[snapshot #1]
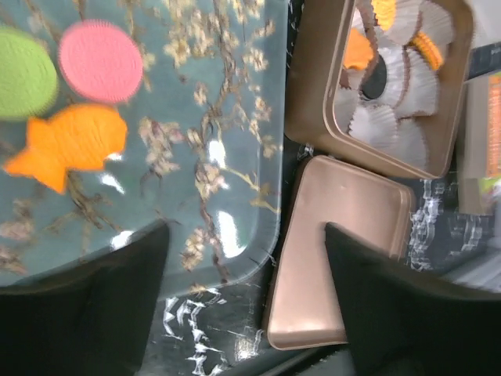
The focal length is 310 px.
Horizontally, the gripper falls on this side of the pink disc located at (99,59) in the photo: right
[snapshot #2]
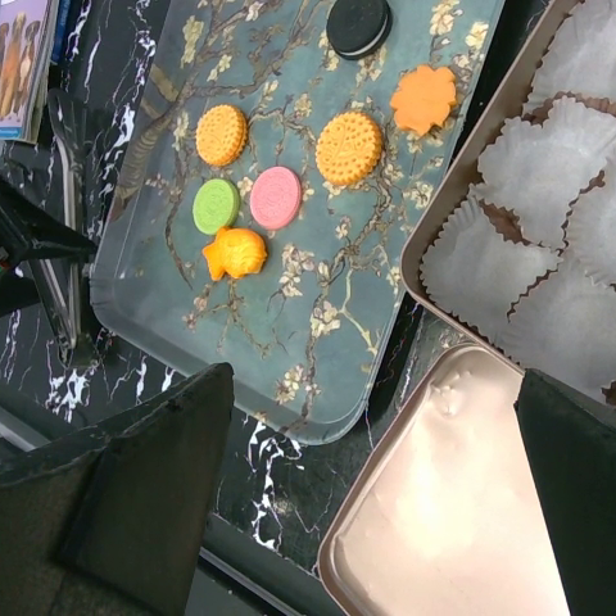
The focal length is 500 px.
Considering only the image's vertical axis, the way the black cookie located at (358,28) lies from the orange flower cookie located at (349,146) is up.
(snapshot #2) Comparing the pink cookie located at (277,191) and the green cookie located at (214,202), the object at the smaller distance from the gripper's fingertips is the pink cookie.
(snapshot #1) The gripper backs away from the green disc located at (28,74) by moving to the right.
